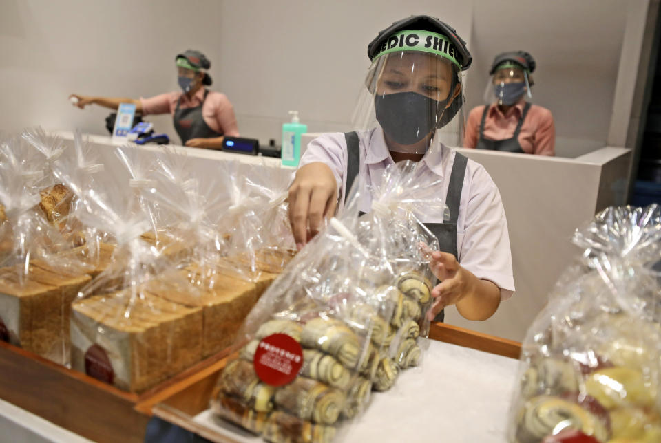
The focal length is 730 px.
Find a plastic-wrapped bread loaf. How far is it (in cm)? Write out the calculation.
Position in the image: (135, 337)
Opposite edges: (71, 331), (200, 344)
Size in pixels = sqrt((200 - 71)^2 + (344 - 331)^2) = 130 px
Actual size: about 21.3 cm
Distance from the camera = focal length * actual size / size in pixels = 730 * 21.3 / 130 = 119.6 cm
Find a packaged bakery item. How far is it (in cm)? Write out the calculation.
Position in the image: (403, 263)
Opposite edges: (391, 386), (403, 164)
Size in pixels = sqrt((403 - 391)^2 + (386 - 164)^2) = 222 px
Actual size: about 42.3 cm
Distance from the camera = focal length * actual size / size in pixels = 730 * 42.3 / 222 = 139.1 cm
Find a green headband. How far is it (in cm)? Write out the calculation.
Position in the image: (421, 45)
Opposite edges: (384, 41), (456, 48)
Size in pixels = sqrt((456 - 384)^2 + (48 - 41)^2) = 72 px
Actual size: about 15.3 cm
Distance from the camera = focal length * actual size / size in pixels = 730 * 15.3 / 72 = 155.1 cm
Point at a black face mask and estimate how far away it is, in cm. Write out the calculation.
Position in the image: (407, 115)
Opposite edges: (376, 115), (441, 115)
Size in pixels = 441 - 376 = 65 px
Actual size: about 14.5 cm
Distance from the camera = focal length * actual size / size in pixels = 730 * 14.5 / 65 = 162.8 cm
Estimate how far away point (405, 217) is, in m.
1.47
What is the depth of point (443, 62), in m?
1.59
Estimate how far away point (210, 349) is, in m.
1.30
